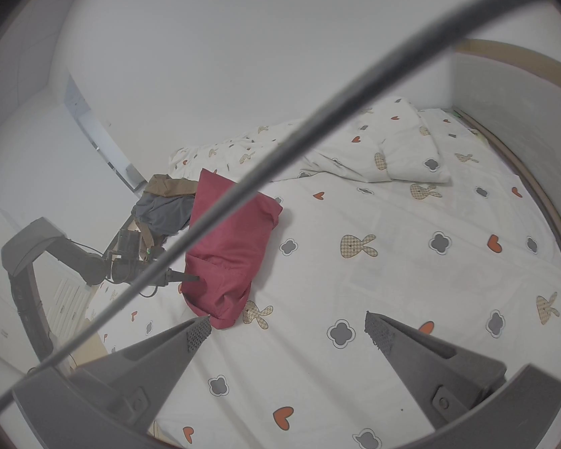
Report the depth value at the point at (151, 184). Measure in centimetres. Around 67.0 centimetres.
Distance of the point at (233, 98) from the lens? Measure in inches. Around 37.9 inches.
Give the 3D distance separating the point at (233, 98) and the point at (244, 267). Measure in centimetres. Around 110.4 centimetres.
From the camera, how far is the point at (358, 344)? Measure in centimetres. Around 23.3 centimetres.
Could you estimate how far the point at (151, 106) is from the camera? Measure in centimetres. Around 111.1 centimetres.
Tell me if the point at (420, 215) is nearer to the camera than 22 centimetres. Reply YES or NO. NO.
